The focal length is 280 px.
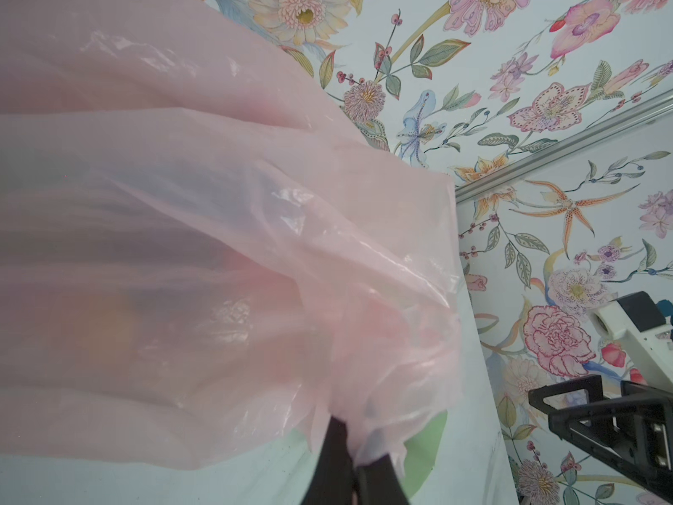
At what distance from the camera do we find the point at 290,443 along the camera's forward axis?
0.278 meters

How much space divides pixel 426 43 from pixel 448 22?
41 mm

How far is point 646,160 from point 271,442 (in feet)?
2.931

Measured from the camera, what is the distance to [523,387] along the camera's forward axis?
2.254 ft

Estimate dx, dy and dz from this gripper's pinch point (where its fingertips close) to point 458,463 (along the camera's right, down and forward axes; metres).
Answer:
(0.203, 0.287, 0.381)

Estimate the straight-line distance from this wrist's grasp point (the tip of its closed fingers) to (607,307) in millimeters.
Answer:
314

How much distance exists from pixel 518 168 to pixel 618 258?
12.04 inches

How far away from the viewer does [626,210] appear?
0.600 metres

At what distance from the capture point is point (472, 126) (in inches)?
25.03

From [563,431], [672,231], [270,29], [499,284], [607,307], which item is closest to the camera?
[563,431]

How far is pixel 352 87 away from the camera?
515 millimetres

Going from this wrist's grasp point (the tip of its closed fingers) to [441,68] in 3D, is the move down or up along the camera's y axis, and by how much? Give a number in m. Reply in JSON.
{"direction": "up", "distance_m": 0.363}

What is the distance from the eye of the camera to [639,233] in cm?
57.9

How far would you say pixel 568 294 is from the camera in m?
0.652

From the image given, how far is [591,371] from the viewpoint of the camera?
0.603m

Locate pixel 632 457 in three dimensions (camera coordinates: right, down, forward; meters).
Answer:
(0.236, 0.153, 0.215)

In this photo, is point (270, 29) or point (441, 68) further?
point (441, 68)

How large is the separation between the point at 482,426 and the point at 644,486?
0.421m

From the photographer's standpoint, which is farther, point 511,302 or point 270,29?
point 511,302

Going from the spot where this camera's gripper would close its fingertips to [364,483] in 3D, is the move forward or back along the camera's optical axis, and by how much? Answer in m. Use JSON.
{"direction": "back", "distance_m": 0.032}

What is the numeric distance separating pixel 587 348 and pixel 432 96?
0.629 m

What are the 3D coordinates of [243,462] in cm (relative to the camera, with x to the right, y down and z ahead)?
(-7.7, 16.4, 24.5)

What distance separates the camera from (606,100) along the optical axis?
57.7cm

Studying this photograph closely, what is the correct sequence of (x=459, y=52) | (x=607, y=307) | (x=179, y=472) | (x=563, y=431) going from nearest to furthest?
(x=179, y=472)
(x=563, y=431)
(x=607, y=307)
(x=459, y=52)

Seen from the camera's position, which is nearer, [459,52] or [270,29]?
[270,29]

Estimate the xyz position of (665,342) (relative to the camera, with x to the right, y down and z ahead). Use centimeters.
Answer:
(30.2, 7.7, 24.3)

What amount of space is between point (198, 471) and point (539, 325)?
76.8cm
